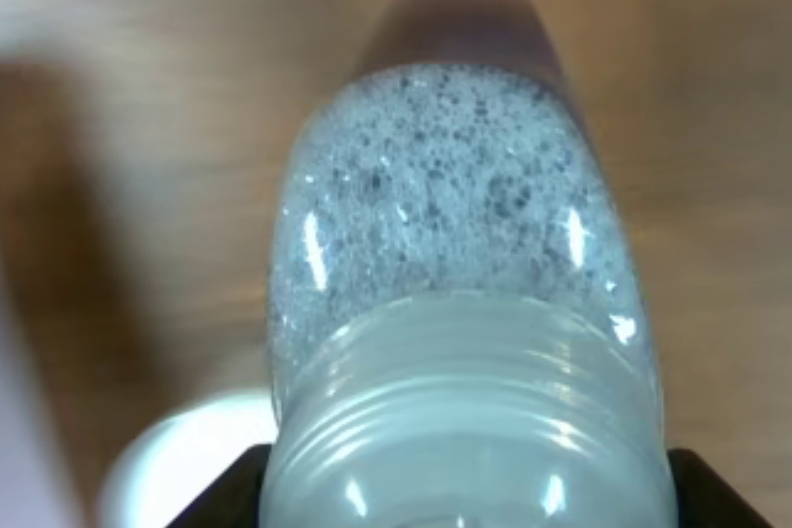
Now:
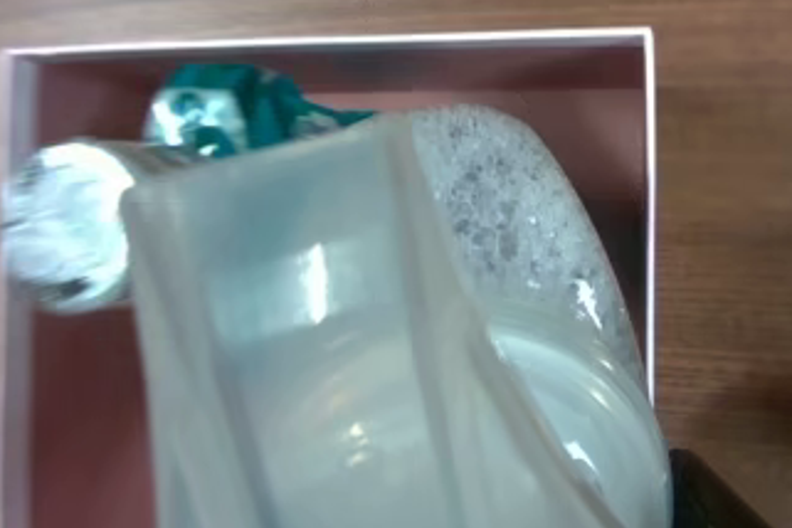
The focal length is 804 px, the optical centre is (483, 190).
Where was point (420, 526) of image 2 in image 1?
moved
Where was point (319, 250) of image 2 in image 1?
moved
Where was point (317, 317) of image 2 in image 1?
moved
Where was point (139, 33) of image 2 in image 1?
out of view
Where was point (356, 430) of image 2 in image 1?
moved
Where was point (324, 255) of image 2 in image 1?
moved
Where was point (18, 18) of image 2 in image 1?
out of view
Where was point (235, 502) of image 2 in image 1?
on the gripper
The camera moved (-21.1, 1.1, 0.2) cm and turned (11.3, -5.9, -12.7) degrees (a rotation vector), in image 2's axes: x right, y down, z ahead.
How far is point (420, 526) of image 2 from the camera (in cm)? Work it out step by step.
Same point in image 1: it moved, so can't triangulate
Estimated depth: about 7.6 cm
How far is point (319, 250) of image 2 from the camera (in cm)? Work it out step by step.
Same point in image 1: it moved, so can't triangulate
Estimated depth: about 9.2 cm
